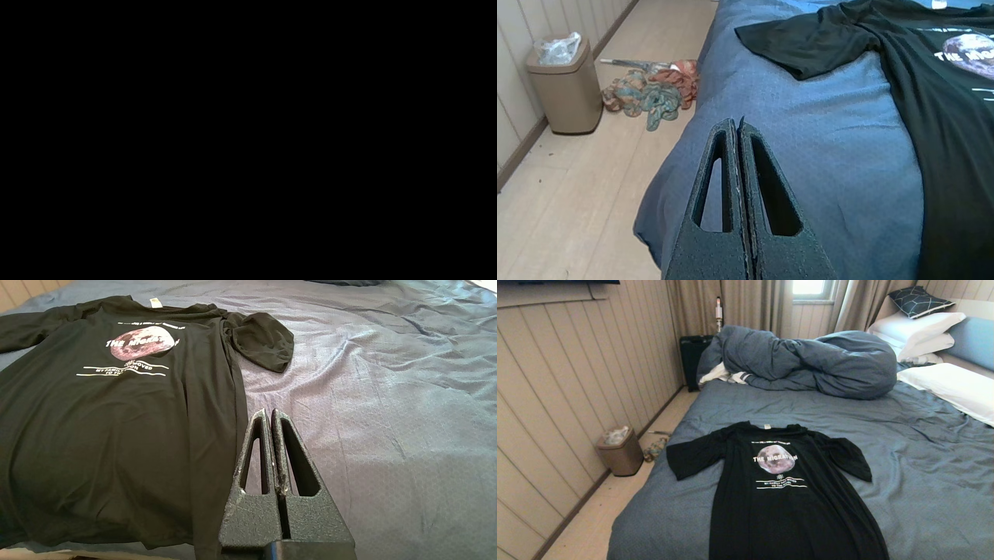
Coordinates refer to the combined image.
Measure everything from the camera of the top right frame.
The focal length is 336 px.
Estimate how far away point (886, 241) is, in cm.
37.7
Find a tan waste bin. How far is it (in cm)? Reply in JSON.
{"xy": [564, 88], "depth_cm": 116.5}
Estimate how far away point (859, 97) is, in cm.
46.2
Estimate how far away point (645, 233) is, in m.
0.535
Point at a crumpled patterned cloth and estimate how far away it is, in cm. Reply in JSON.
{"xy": [651, 93], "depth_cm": 139.5}
